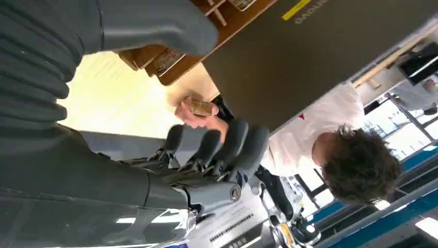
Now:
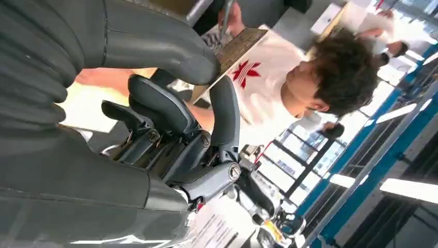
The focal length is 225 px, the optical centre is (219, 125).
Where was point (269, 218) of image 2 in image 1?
[286, 222]
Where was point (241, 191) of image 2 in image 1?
[265, 190]
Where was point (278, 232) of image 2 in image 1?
[291, 236]
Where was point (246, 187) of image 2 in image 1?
[272, 186]
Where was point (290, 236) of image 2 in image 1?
[301, 243]
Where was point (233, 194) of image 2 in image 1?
[257, 190]
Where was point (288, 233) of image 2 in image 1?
[300, 241]
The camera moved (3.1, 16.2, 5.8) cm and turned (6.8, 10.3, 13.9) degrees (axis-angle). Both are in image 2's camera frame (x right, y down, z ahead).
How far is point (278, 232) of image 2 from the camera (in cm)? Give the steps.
Match in image 1: (291, 236)
Lens distortion: small
Without the rotation = (291, 236) rotated by (-6.8, -10.3, -13.9) degrees = (279, 248)
Shift in y = 248 - 232 = 16 px
Pixels from centre = 248 - 125 = 123 px
Depth = (focal length * move down - pixels from centre * move ahead) / shift = (225 * 16.2 - 123 * 5.8) / 16 = (3645 - 713.4) / 16 = 2931.6 / 16 = 183.2 cm
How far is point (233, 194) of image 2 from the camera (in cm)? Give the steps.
Match in image 1: (257, 190)
Lens distortion: small
Without the rotation = (257, 190) rotated by (-6.8, -10.3, -13.9) degrees = (235, 212)
Shift in y = 212 - 194 = 18 px
Pixels from centre = 212 - 125 = 87 px
Depth = (focal length * move down - pixels from centre * move ahead) / shift = (225 * 16.2 - 87 * 5.8) / 18 = (3645 - 504.6) / 18 = 3140.4 / 18 = 174.5 cm
